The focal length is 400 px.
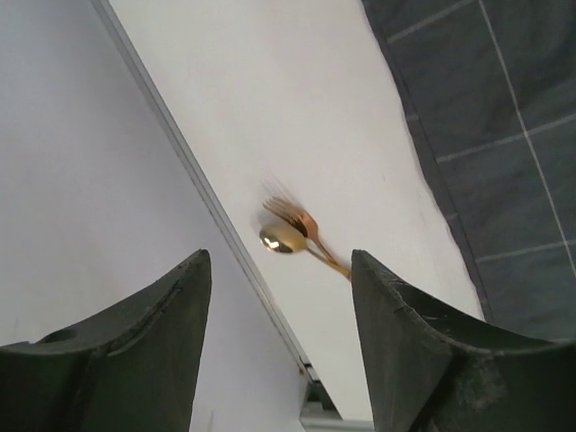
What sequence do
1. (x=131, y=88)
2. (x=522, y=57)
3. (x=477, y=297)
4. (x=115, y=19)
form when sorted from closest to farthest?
1. (x=522, y=57)
2. (x=477, y=297)
3. (x=115, y=19)
4. (x=131, y=88)

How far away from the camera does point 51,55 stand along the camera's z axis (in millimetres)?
382

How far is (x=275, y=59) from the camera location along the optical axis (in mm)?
333

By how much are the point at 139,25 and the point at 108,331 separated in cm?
37.5

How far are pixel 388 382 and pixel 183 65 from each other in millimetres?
353

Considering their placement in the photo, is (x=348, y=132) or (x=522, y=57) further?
(x=348, y=132)

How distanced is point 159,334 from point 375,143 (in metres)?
0.28

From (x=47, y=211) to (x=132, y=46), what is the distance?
18.7 centimetres

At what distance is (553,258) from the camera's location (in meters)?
0.31

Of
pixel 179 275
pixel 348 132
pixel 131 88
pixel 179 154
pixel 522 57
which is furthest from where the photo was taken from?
pixel 179 154

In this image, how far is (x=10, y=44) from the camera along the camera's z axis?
0.35 m

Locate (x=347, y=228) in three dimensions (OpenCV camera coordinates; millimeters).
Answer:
(57, 12, 382)

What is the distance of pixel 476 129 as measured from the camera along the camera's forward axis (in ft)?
0.94

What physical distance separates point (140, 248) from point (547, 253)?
376 mm

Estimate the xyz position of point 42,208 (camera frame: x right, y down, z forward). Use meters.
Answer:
(-0.218, -0.006, 0.349)

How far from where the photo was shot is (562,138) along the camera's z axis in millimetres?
267

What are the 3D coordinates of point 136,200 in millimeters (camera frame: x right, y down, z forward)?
(-164, -17, 428)

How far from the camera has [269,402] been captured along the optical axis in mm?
525

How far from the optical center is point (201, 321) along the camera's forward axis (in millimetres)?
130

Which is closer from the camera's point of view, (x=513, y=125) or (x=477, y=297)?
(x=513, y=125)

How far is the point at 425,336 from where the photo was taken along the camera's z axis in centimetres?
7.3

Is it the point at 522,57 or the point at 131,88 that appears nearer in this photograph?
the point at 522,57

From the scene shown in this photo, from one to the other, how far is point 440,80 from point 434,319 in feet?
0.81
